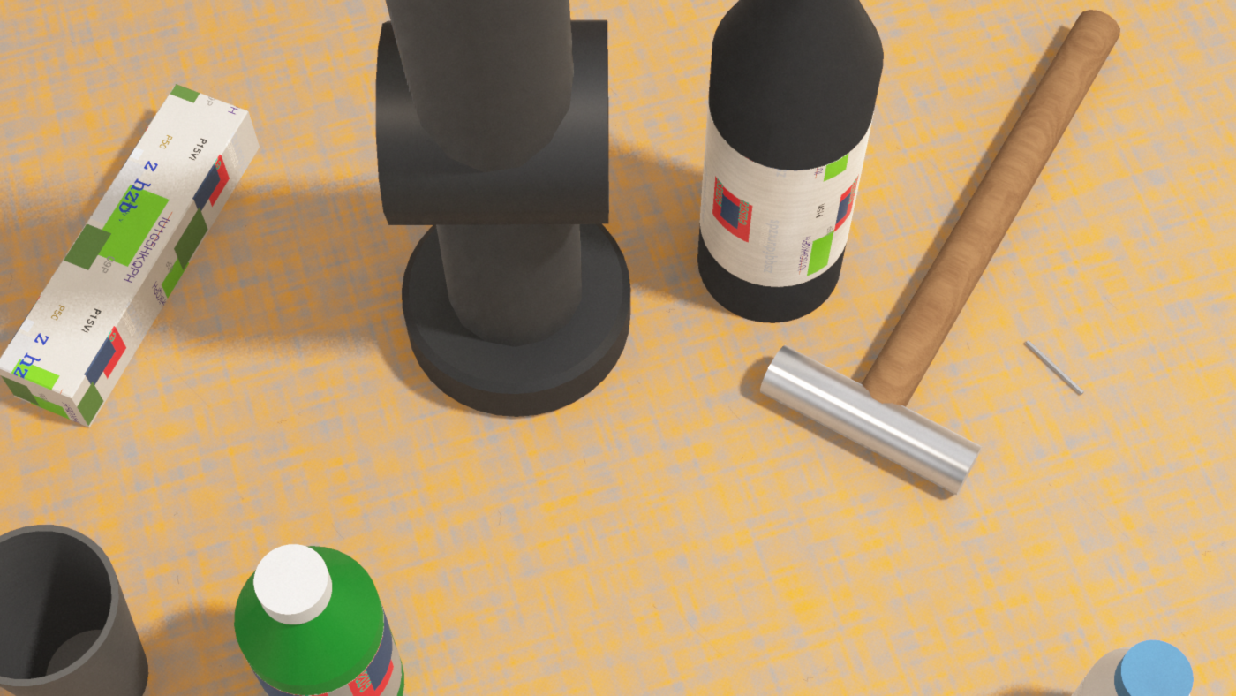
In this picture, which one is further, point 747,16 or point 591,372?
point 591,372

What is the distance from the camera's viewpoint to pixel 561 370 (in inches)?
37.44

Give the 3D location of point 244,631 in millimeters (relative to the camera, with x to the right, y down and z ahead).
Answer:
(-158, 119, 814)

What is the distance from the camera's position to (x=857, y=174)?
90.7cm

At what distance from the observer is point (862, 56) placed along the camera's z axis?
82.8cm

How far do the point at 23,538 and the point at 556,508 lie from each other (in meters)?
0.26

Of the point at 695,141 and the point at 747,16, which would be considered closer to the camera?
the point at 747,16

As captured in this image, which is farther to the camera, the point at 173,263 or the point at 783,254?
the point at 173,263

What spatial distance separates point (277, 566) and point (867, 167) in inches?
16.49

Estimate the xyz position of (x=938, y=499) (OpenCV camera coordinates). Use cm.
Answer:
(15.9, 7.5, 95.7)

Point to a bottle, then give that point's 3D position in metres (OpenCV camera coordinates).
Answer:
(316, 626), at (-0.124, 0.115, 0.797)

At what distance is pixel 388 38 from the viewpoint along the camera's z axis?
2.652ft

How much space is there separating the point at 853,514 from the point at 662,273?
16.5 cm

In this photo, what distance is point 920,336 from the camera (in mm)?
969

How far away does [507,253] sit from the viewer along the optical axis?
873 millimetres

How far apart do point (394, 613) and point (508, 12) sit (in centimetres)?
36.8

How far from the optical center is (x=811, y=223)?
35.97 inches

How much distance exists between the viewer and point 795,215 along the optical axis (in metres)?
0.90
